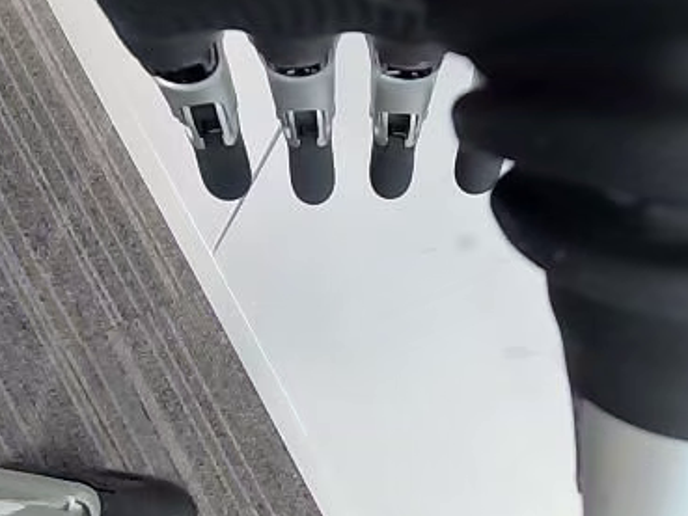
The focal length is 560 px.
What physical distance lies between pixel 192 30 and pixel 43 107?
1.983 feet

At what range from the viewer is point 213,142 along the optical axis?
15.7 cm

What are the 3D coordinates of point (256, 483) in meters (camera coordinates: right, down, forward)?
(-0.088, 0.231, 0.597)

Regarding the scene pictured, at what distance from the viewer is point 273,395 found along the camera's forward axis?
557 mm

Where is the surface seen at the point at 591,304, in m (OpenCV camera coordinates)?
(0.030, 0.006, 0.065)

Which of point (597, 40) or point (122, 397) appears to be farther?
point (122, 397)

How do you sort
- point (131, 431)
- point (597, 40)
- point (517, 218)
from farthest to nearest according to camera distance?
point (131, 431) > point (517, 218) > point (597, 40)

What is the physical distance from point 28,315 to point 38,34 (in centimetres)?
29.8

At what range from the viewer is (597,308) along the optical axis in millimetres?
65

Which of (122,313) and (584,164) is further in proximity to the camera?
(122,313)

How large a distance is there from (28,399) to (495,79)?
608 mm

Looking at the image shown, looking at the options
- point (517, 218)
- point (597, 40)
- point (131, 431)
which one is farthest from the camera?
point (131, 431)

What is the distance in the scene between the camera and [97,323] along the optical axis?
0.592 m

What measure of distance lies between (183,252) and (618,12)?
2.000 ft

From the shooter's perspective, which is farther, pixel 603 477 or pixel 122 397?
pixel 122 397

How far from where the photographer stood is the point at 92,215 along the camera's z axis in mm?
610

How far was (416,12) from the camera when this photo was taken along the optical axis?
7.1 centimetres

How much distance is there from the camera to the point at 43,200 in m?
0.598

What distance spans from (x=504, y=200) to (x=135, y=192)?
0.608m

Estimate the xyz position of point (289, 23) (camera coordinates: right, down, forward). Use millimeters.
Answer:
(-8, -34, 81)

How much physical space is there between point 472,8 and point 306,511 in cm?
61.9

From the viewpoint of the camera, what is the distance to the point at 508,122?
63 mm

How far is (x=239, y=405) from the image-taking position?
0.611 m
